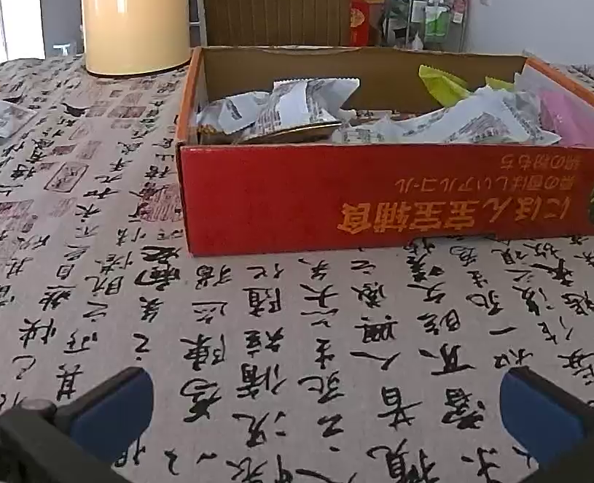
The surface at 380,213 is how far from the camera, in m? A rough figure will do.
0.31 m.

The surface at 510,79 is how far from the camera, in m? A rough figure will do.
0.50 m.

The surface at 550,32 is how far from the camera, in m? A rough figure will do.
1.43 m.

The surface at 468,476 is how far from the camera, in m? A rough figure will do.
0.19 m.

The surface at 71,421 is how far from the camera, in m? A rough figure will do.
0.10 m.

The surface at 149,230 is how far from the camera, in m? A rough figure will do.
0.34 m.

